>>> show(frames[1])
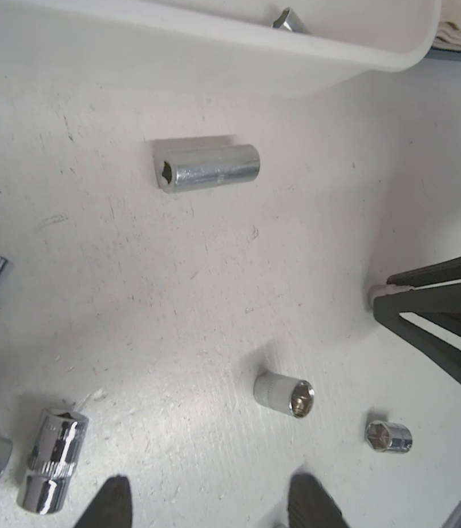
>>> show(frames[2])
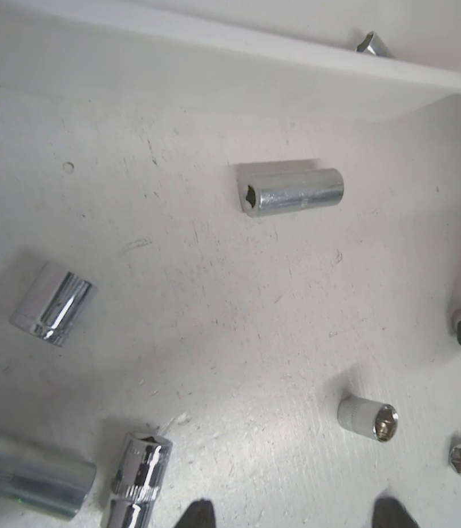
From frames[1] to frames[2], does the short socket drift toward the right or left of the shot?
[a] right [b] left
[a] right
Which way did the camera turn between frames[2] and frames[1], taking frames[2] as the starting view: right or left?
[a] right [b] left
[a] right
